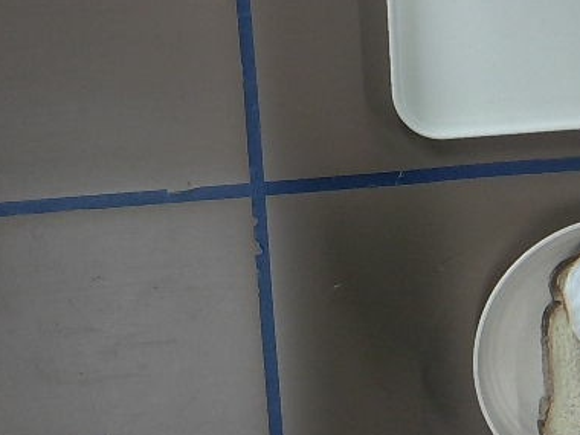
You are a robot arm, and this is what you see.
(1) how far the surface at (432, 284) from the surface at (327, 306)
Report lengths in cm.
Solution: 7.8 centimeters.
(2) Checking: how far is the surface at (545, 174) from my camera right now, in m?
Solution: 0.507 meters.
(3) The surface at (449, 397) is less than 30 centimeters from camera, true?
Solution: No.
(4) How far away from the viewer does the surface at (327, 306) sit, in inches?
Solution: 20.3 inches.
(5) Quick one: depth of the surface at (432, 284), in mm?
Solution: 515 millimeters.
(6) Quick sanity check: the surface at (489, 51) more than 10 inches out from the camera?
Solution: Yes.
